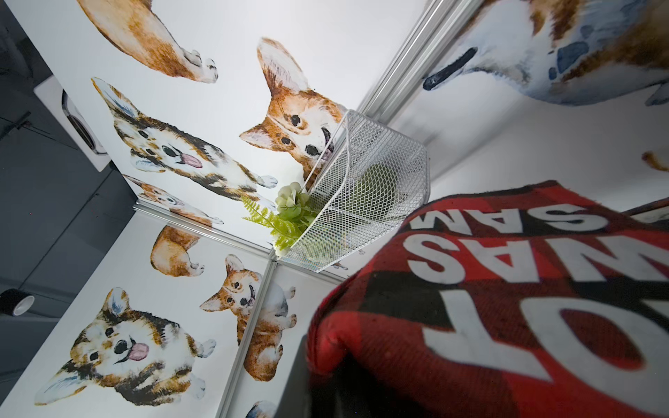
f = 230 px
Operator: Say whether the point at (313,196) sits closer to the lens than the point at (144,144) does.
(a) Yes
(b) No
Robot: a
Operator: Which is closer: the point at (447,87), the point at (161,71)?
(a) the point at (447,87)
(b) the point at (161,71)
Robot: a
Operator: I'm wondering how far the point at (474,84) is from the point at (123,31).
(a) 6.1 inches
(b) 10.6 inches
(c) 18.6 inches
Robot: c
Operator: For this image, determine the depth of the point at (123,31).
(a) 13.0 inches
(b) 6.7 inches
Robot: a
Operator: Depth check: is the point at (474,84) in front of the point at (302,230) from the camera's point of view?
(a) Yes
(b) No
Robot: a
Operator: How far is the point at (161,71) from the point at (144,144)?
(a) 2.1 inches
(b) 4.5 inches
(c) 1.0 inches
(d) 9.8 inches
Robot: d
